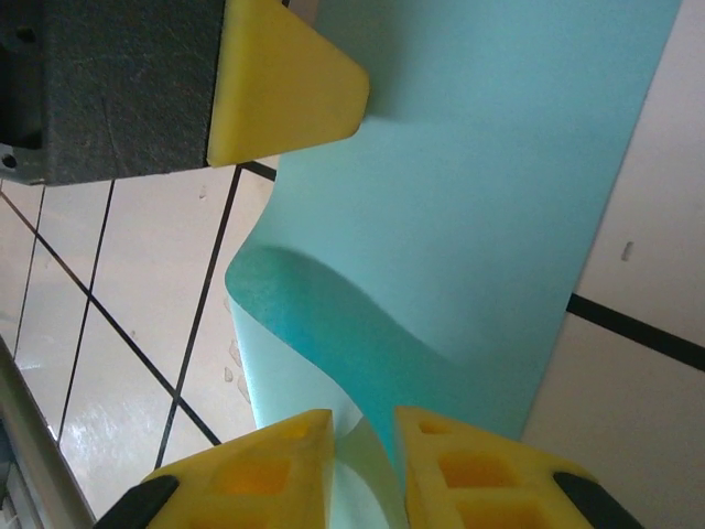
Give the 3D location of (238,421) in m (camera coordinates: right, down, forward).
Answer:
(-0.040, 0.054, 0.154)

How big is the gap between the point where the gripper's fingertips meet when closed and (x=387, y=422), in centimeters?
2.4

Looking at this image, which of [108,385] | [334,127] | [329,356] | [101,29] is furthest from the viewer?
[108,385]

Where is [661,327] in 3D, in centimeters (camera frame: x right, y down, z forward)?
(5.7, 1.1, 8.0)

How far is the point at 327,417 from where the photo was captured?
0.277ft

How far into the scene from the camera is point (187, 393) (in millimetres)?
175

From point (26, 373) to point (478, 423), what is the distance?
0.33 m

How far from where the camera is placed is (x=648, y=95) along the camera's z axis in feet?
0.27

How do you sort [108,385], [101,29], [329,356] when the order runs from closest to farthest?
1. [101,29]
2. [329,356]
3. [108,385]

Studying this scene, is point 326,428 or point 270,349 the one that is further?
point 270,349

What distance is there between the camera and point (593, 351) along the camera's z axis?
3.41 inches

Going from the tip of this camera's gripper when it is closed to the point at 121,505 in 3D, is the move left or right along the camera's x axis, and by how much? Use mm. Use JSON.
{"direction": "left", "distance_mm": 33}

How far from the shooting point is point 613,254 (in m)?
0.09

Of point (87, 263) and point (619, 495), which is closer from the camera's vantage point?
point (619, 495)

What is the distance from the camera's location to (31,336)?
29.5cm

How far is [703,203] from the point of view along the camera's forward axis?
0.08 m

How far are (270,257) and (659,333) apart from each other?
107 millimetres

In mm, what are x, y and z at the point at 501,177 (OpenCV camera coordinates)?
(34, -21, 99)

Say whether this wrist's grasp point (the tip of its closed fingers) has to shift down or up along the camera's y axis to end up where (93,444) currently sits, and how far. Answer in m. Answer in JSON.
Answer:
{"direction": "down", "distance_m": 0.059}

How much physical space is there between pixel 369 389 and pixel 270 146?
68 millimetres

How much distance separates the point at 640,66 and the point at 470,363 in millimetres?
70

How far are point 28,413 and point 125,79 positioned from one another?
12.46 inches

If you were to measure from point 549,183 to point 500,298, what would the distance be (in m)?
0.03

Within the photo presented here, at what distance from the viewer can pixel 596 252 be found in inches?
3.41

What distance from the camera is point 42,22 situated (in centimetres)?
8.1

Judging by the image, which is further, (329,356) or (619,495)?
(329,356)

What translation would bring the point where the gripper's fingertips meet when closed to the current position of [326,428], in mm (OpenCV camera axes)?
(-7, -5, -12)
